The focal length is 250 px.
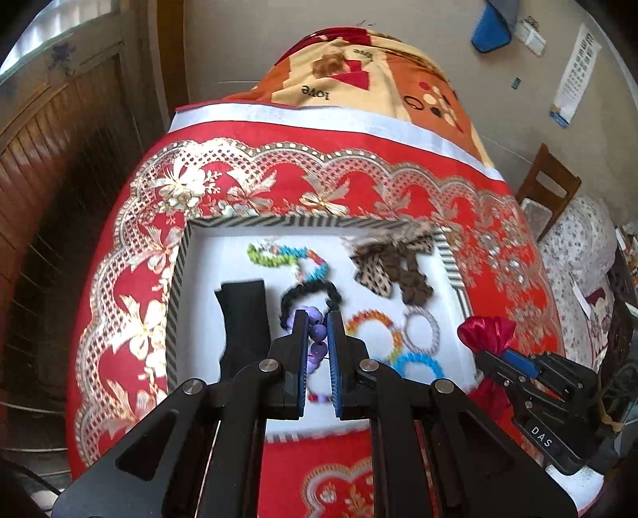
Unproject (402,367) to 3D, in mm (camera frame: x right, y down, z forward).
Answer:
(94, 116, 237)

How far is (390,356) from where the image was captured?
242 millimetres

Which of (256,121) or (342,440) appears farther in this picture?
(256,121)

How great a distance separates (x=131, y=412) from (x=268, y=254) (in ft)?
0.797

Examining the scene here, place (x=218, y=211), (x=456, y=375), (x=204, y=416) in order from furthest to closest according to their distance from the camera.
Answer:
(x=218, y=211) > (x=456, y=375) > (x=204, y=416)

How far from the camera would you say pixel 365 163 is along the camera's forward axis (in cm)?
35.3

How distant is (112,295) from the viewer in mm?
219

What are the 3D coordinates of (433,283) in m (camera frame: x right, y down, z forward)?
(0.158, 0.029, 0.303)

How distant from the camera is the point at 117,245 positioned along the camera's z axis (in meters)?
0.250

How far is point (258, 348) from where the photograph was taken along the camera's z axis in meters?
0.198

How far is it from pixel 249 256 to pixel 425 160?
34.1 cm

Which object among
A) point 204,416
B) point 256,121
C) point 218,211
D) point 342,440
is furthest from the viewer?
point 256,121

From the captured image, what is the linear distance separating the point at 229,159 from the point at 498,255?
1.586 feet

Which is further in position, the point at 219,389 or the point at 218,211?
the point at 218,211

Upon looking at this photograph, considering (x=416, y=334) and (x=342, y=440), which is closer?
(x=342, y=440)

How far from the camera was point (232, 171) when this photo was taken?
321 mm

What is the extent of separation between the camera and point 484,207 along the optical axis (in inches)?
15.94

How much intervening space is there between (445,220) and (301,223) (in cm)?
25.3

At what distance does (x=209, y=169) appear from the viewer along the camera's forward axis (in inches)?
12.57

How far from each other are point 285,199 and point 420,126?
294 millimetres

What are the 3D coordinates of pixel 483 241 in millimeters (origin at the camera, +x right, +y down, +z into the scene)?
(303, -36, 371)

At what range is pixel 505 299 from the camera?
1.043 feet

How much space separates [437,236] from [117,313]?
1.389 ft
